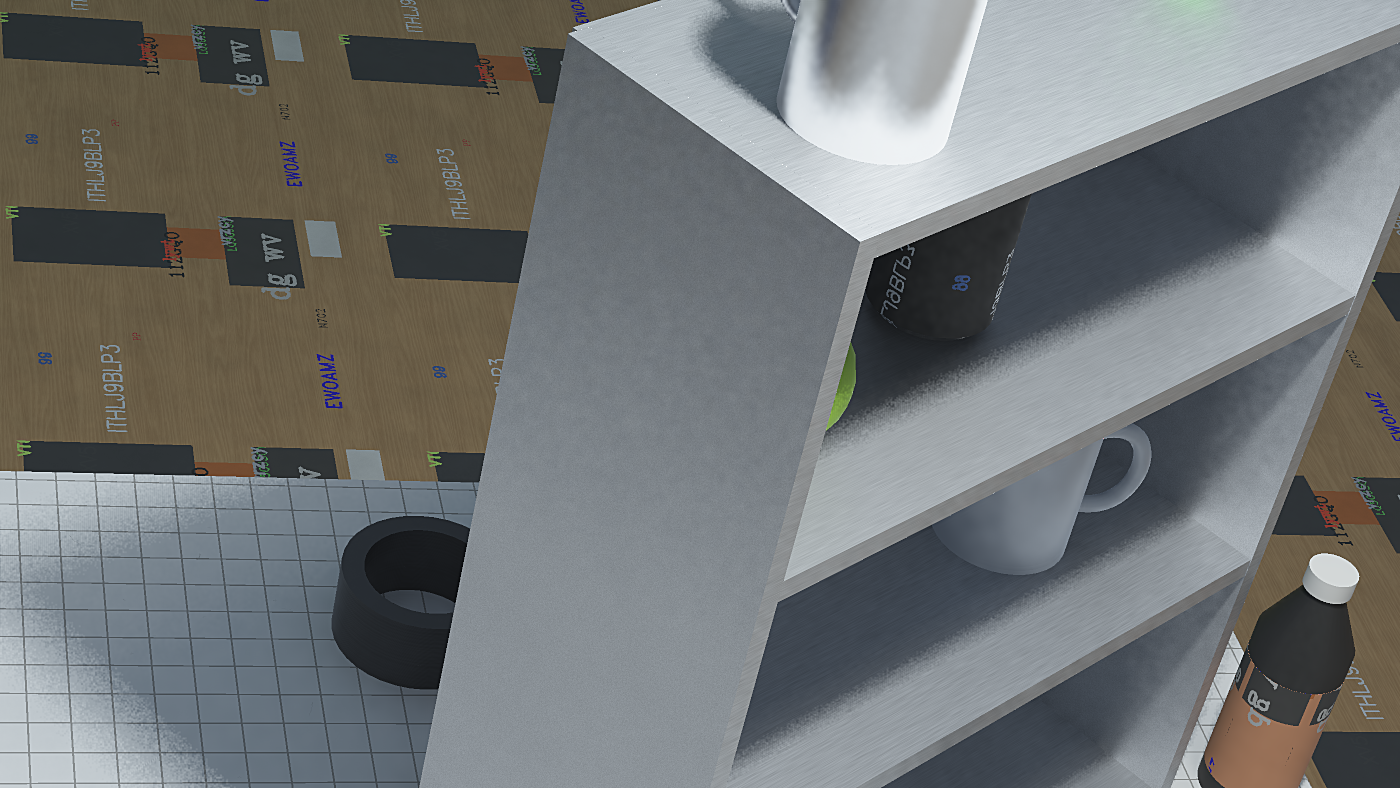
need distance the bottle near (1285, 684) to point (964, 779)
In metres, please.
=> 0.20 m
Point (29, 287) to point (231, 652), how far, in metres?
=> 1.38 m
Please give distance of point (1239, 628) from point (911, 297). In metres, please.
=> 1.62 m
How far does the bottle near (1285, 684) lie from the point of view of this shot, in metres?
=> 1.79 m
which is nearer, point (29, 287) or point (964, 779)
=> Point (964, 779)
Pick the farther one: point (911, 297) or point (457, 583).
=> Point (457, 583)
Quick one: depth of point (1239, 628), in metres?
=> 3.03 m
